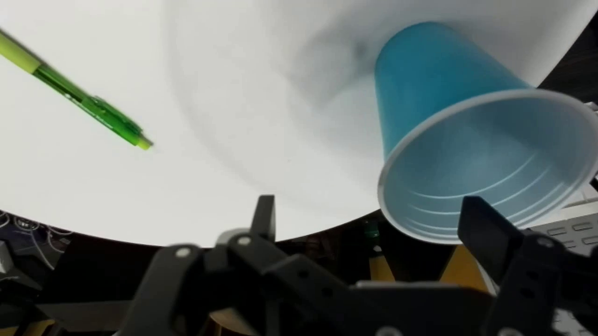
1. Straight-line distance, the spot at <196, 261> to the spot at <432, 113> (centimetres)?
approx. 10 centimeters
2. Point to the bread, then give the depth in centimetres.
no bread visible
